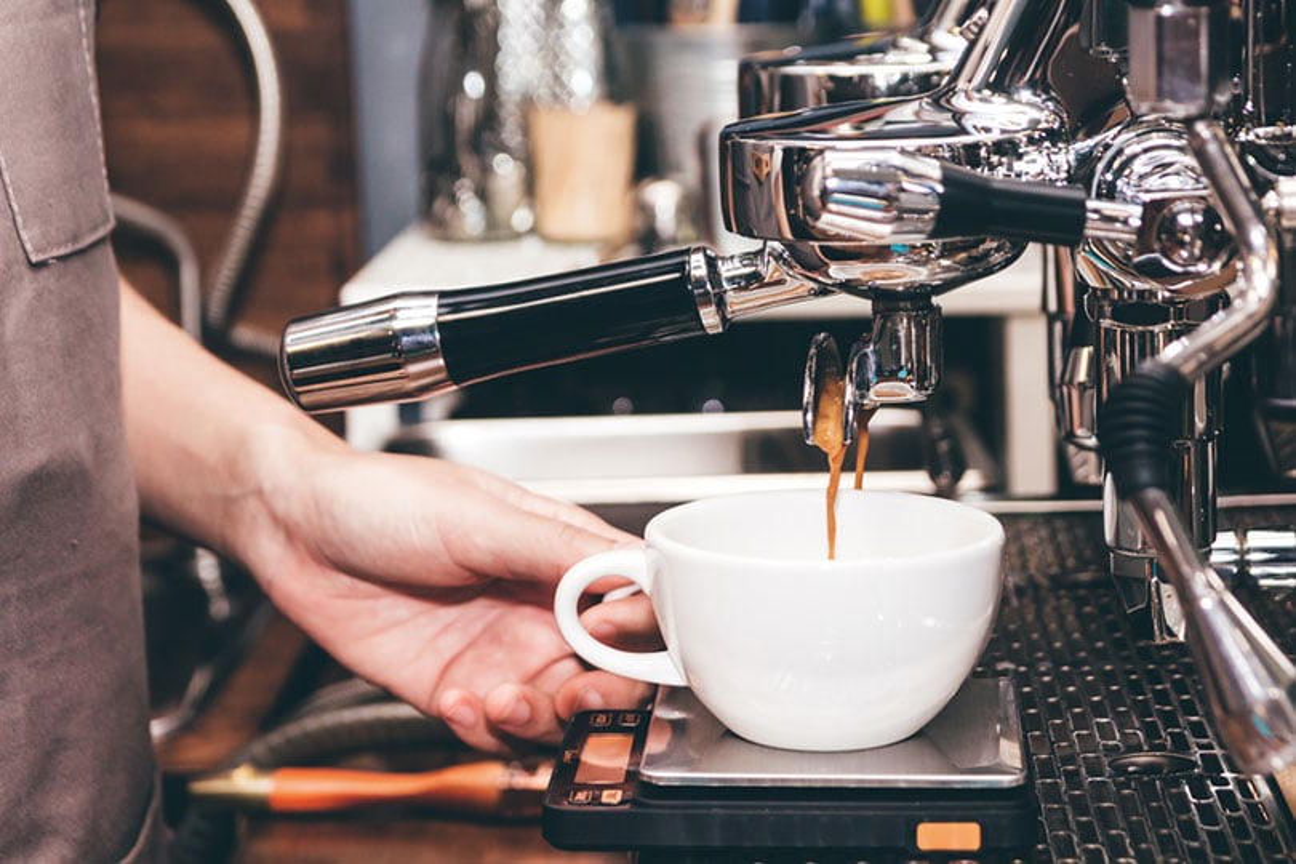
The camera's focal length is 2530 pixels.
What's the range from the camera to the white ceramic cup located at <807, 612>? [cm] 67.7 centimeters
Estimate depth: the black portafilter handle located at <495, 330>. [cm] 72.2 centimeters
I'd like the distance from the camera to the orange handled tool located at <384, 789>. [cm] 90.8 centimeters
Estimate how far from the lens the point at <1159, 172> is. [cm] 66.4 centimeters
